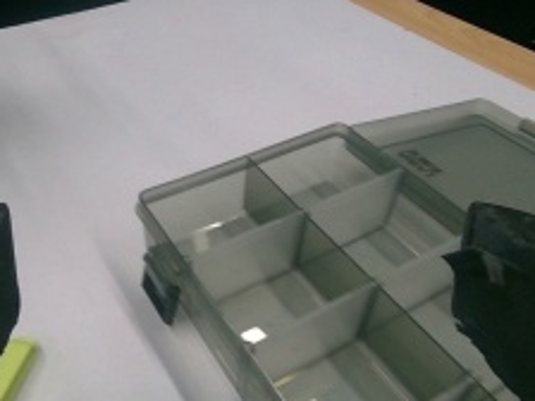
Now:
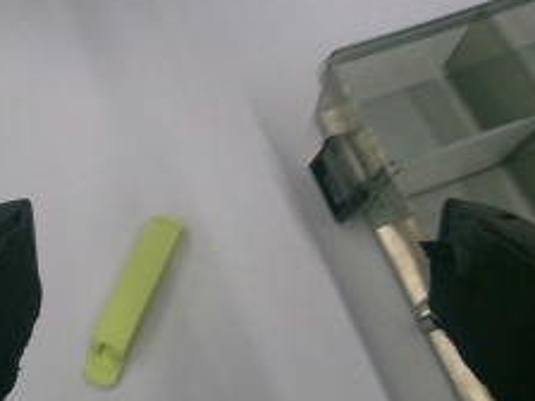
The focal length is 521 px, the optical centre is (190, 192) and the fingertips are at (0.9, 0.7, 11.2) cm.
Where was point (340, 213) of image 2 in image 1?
[166, 315]
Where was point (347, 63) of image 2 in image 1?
[157, 201]
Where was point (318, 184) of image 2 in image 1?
[149, 298]
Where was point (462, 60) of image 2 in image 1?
[255, 202]
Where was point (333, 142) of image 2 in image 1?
[150, 255]
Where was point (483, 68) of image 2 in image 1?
[275, 208]
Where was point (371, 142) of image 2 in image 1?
[174, 245]
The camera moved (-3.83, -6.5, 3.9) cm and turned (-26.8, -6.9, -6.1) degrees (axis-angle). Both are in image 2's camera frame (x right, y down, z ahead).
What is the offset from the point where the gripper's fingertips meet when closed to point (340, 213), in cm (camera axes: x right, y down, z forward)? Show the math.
In image 1: (166, 315)
Lens distortion: small
Without the rotation = (166, 315) rotated by (26.8, 6.9, 6.1) degrees = (230, 67)
Shift in y = 67 − 213 = -146 px
Pixels from centre = 67 − 192 = -125 px
Depth = (focal length × move down − pixels from centre × move ahead) ÷ shift = (521 × (-6.5) − (-125) × 3.9) ÷ (-146) = (-3386.5 − (-487.5)) ÷ (-146) = -2899 ÷ (-146) = 19.9 cm
Right of the camera = (x − centre x) × depth ÷ focal length = (340 − 190) × 19.9 ÷ 521 = 5.7 cm
Down from the camera = (y − centre y) × depth ÷ focal length = (213 − 192) × 19.9 ÷ 521 = 0.8 cm
From the fingertips = (right, down, depth) − fingertips = (5.7, 0.8, 19.9) − (0.9, 0.7, 11.2) = (4.8, 0.1, 8.7) cm
Would the fingertips close on that exact spot? no
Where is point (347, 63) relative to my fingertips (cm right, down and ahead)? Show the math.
In image 1: (157, 201)
Lens distortion: small
Without the rotation = (157, 201) rotated by (26.8, 6.9, 6.1) degrees = (234, -60)
Shift in y = -60 − 63 = -123 px
Pixels from centre = -60 − 192 = -252 px
Depth = (focal length × move down − pixels from centre × move ahead) ÷ shift = (521 × (-6.5) − (-252) × 3.9) ÷ (-123) = (-3386.5 − (-982.8)) ÷ (-123) = -2403.7 ÷ (-123) = 19.5 cm
Right of the camera = (x − centre x) × depth ÷ focal length = (347 − 190) × 19.5 ÷ 521 = 5.9 cm
Down from the camera = (y − centre y) × depth ÷ focal length = (63 − 192) × 19.5 ÷ 521 = -4.8 cm
From the fingertips = (right, down, depth) − fingertips = (5.9, -4.8, 19.5) − (0.9, 0.7, 11.2) = (5.0, -5.5, 8.3) cm
Would the fingertips close on that exact spot? no
